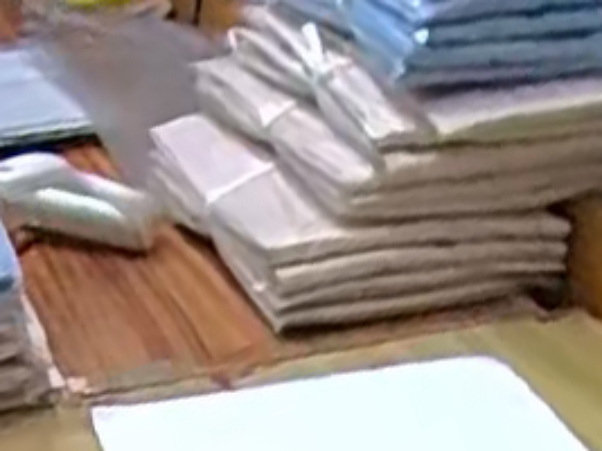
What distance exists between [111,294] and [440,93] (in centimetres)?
26.9

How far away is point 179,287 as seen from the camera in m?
1.06

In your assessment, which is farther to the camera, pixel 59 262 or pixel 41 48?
pixel 41 48

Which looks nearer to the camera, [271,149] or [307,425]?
[307,425]

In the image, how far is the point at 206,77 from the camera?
3.568ft

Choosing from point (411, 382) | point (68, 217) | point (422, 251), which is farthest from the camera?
point (68, 217)

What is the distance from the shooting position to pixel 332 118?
38.80 inches

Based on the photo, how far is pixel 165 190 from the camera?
42.55 inches

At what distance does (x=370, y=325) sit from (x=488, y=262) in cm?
9.4

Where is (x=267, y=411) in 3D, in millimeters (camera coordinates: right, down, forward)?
(-20, 109, 845)

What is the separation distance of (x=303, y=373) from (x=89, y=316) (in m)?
0.19

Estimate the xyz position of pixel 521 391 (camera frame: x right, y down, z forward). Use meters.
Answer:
(0.128, 0.096, 0.850)

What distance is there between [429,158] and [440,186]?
26mm

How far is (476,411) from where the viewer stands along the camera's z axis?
2.822 ft

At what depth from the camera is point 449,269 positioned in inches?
37.75

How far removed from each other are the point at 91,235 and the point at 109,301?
9.7cm

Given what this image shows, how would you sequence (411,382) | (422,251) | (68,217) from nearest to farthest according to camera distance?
(411,382) → (422,251) → (68,217)

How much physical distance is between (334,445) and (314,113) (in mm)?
252

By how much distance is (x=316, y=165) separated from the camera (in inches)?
37.71

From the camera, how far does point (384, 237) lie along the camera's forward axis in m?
0.92

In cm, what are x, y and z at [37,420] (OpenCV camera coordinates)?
(-14.9, 11.0, 80.3)

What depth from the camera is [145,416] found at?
824mm

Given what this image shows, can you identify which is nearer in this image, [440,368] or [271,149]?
[440,368]
